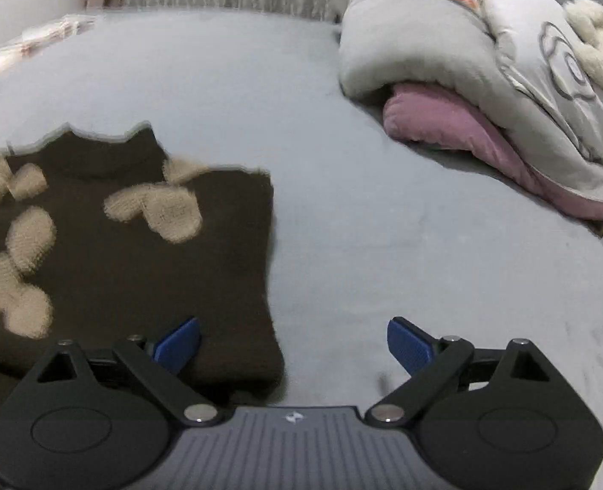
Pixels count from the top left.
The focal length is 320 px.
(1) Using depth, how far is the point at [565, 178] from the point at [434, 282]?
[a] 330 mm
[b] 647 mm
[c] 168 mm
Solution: a
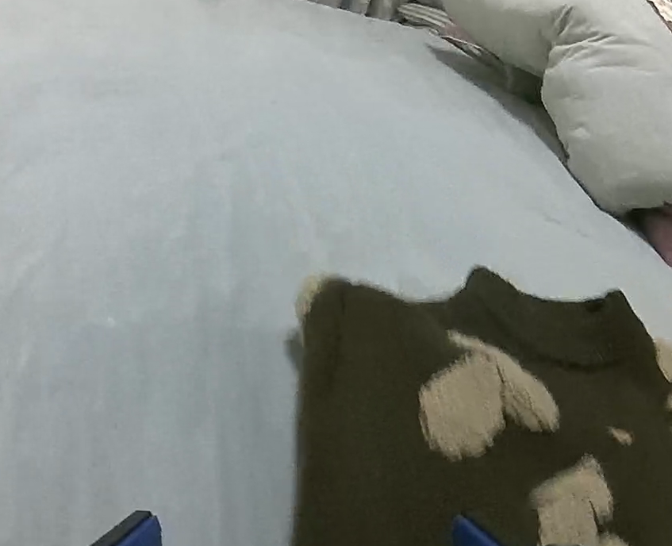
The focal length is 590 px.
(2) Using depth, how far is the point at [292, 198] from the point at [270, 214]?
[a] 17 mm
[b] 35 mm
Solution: b
